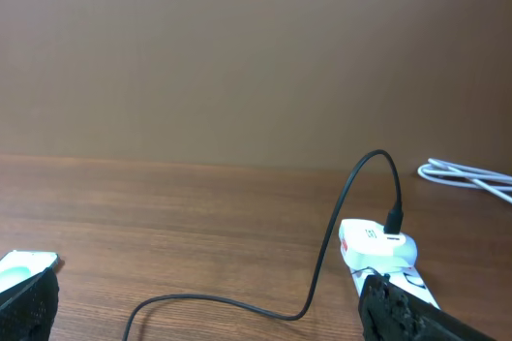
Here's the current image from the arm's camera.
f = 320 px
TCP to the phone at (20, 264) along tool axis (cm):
21.5
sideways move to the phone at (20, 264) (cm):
left: 22.3
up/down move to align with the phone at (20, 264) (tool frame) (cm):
down: 17.8
